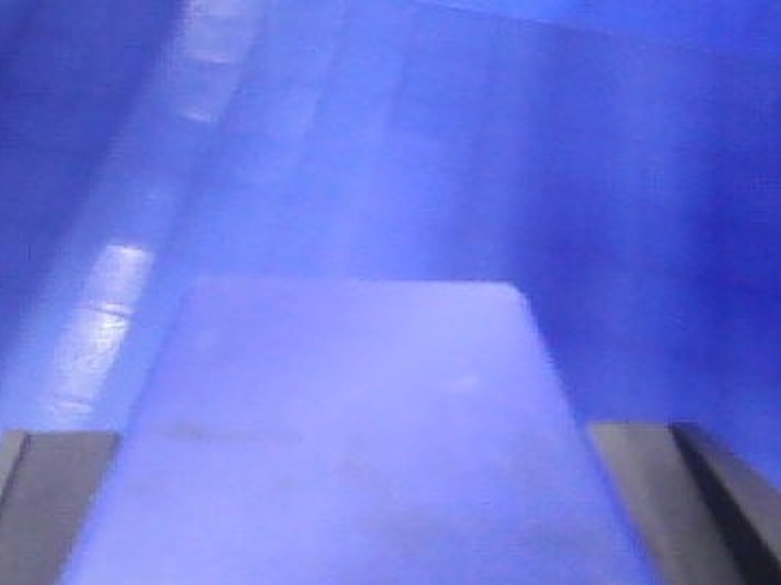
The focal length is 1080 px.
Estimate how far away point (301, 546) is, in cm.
7.5
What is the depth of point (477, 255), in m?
0.39
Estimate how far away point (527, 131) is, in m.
0.43
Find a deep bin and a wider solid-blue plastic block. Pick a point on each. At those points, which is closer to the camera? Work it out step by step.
Deep bin: pixel (642, 25), depth ≈ 45.5 cm
Wider solid-blue plastic block: pixel (357, 549), depth ≈ 7.5 cm
Compare the depths: 7.5 < 45.5
Answer: wider solid-blue plastic block
